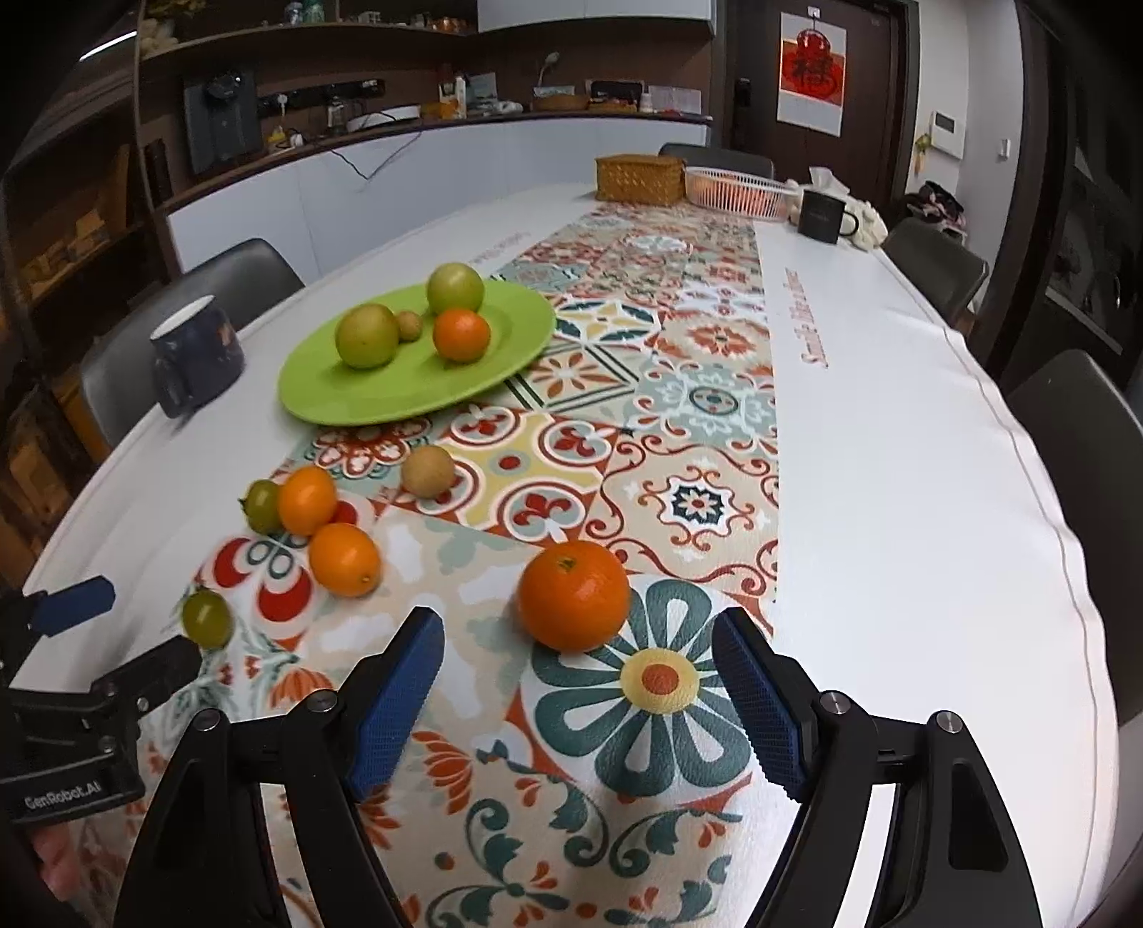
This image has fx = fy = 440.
Operator: For a loop over y counting up from 0 in top-left-origin pixel coordinates, which is reached first, the large yellow-green fruit seen at (x=454, y=285) or the orange seen at (x=573, y=594)?
Robot: The large yellow-green fruit.
Operator: If this photo were flipped upside down, would the large yellow-green fruit seen at (x=454, y=285) appear below the small tan fruit seen at (x=430, y=468)?
Robot: Yes.
